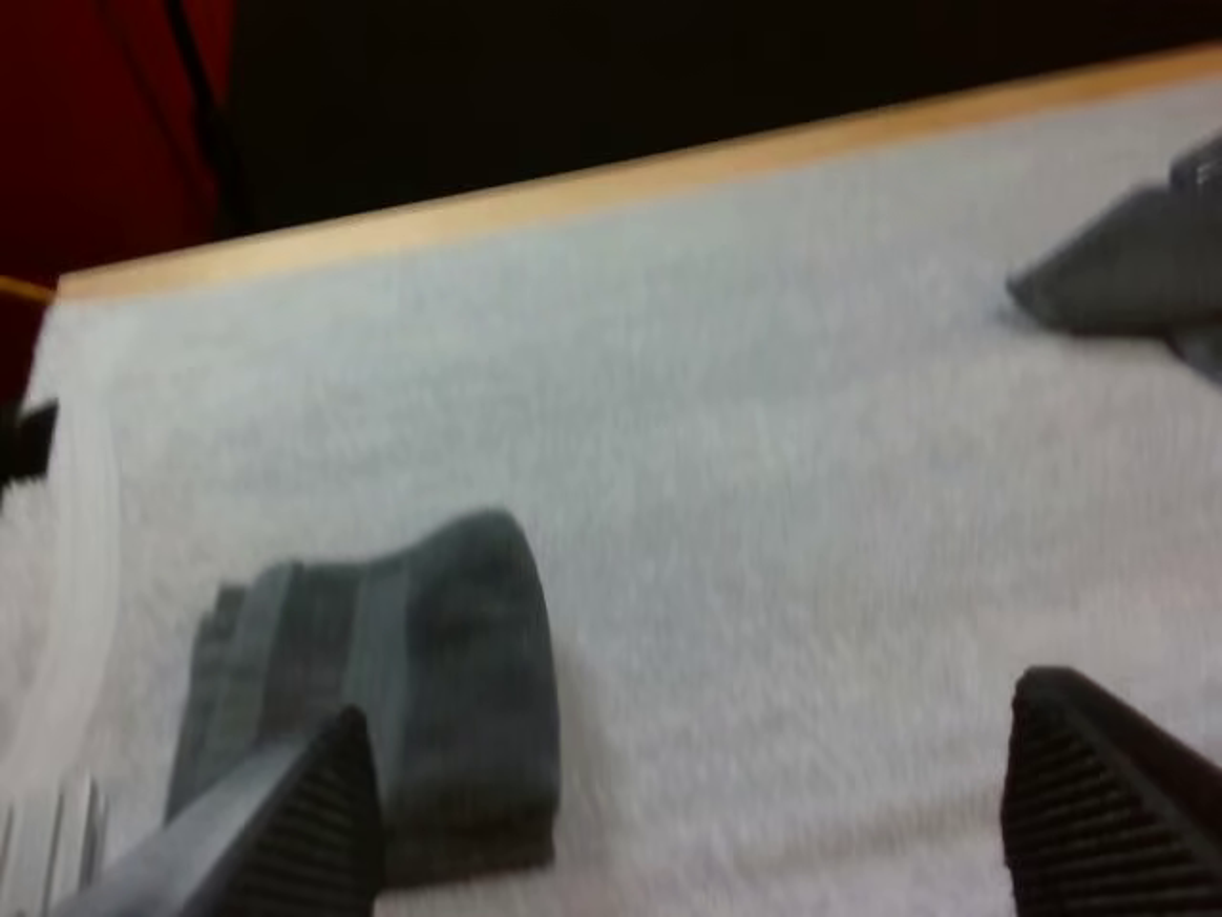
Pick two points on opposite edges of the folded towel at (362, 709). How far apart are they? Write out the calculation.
Actual size ≈ 14.7 cm
Opposite edges: (181, 733), (554, 685)
Apparent size = √((554 − 181)² + (733 − 685)²) = 376 px
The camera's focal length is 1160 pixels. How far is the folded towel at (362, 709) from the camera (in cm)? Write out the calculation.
Distance from the camera = focal length × actual size / apparent size = 1160 × 14.7 / 376 = 45.4 cm
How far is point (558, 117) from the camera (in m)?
1.258
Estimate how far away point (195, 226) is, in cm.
115.1
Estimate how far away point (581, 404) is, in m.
0.622
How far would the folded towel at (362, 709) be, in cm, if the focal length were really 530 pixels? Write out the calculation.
Distance from the camera = focal length × actual size / apparent size = 530 × 14.7 / 376 = 20.7 cm
